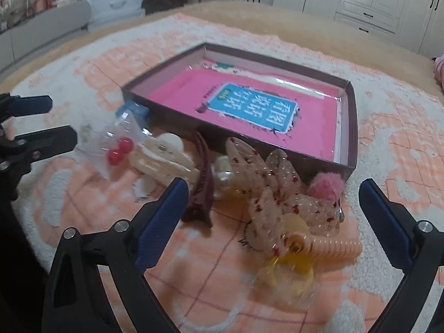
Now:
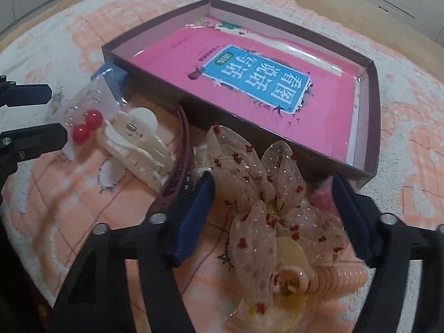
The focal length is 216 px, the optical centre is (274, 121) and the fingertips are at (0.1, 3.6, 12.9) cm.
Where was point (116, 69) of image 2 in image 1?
[138, 106]
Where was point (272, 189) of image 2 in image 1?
[275, 182]
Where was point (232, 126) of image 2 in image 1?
[242, 138]
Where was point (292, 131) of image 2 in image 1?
[286, 146]
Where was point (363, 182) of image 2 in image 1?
[347, 174]
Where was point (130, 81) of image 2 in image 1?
[152, 115]
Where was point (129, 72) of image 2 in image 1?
[149, 108]
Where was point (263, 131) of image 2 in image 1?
[264, 143]
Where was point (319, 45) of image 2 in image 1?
[303, 74]
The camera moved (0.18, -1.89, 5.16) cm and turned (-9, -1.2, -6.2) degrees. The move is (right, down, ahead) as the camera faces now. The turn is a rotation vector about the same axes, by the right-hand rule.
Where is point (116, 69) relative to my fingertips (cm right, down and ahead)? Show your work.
In image 1: (138, 106)
Lens distortion: too large to triangulate
Depth by eye ≈ 16.6 cm
Right of the camera ≈ -15.6 cm
Down from the camera ≈ -5.2 cm
From the fingertips = (right, down, depth) - fingertips = (-15.6, -5.2, 16.6) - (0.1, 3.6, 12.9) = (-15.7, -8.8, 3.7) cm
Would the fingertips close on that exact spot? no
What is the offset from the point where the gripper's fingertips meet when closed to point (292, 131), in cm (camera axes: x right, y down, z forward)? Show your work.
In image 1: (286, 146)
Lens distortion: small
Corrected for the turn = (286, 146) rotated by (9, 1.2, 6.2) degrees = (290, 113)
Disparity in y = 113 - 131 = -18 px
Pixels from centre = 113 - 121 = -8 px
Depth = (focal length * move down - pixels from centre * move ahead) / disparity = (216 * (-1.89) - (-8) * 5.16) / (-18) = (-408.24 - (-41.28)) / (-18) = -366.96 / (-18) = 20.4 cm
Right of the camera = (x - centre x) * depth / focal length = (292 - 274) * 20.4 / 216 = 1.7 cm
Down from the camera = (y - centre y) * depth / focal length = (131 - 121) * 20.4 / 216 = 0.9 cm
From the fingertips = (right, down, depth) - fingertips = (1.7, 0.9, 20.4) - (0.1, 3.6, 12.9) = (1.6, -2.7, 7.5) cm
Would the fingertips close on that exact spot? no
